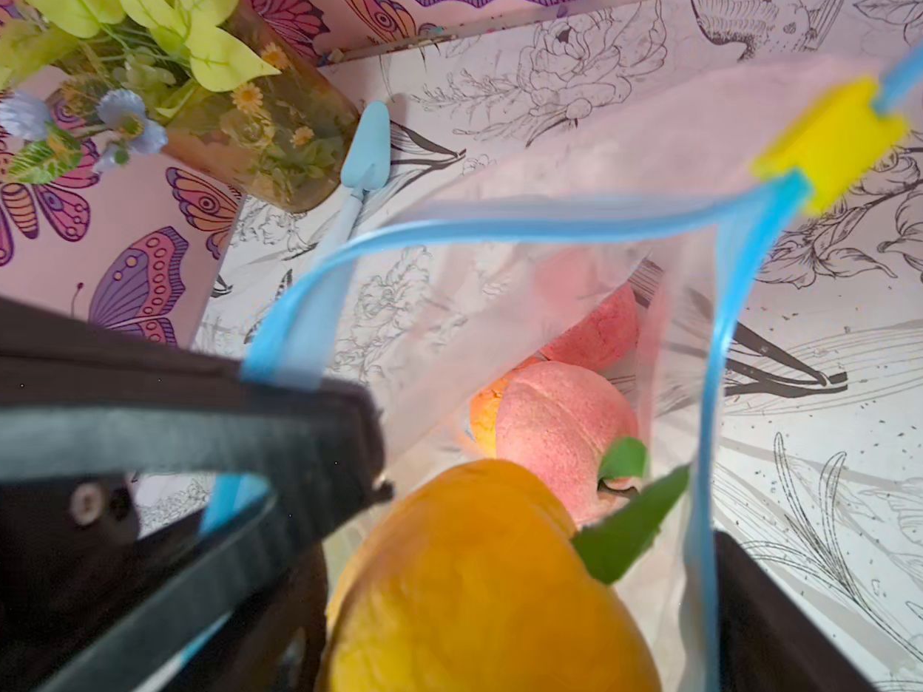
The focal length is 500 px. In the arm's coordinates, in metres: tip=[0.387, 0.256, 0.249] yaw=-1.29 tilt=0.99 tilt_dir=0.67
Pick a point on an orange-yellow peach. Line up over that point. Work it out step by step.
Orange-yellow peach: pixel (492, 607)
Where the gripper would land: (514, 565)
Error right in the image ≈ 0.006 m (measured in the arm's xy plane; from this camera angle, the point appears left of the landing spot)
Error up in the image ≈ -0.004 m
Image right, in the arm's axes = (cos(yaw), sin(yaw)) = (cos(-1.29), sin(-1.29)) = (0.277, -0.961)
Image up, in the arm's axes = (-sin(yaw), cos(yaw)) = (0.961, 0.277)
Move = error right × image right + error up × image up = 0.006 × (0.277, -0.961) + (-0.004) × (0.961, 0.277) = (-0.002, -0.007) m
Goal = tip + move = (0.387, 0.256) + (-0.002, -0.007) = (0.385, 0.249) m
Distance to move = √((-0.002)² + (-0.007)²) = 0.007 m
Lined up before moving (within 0.02 m)? 0.007 < 0.02, so yes
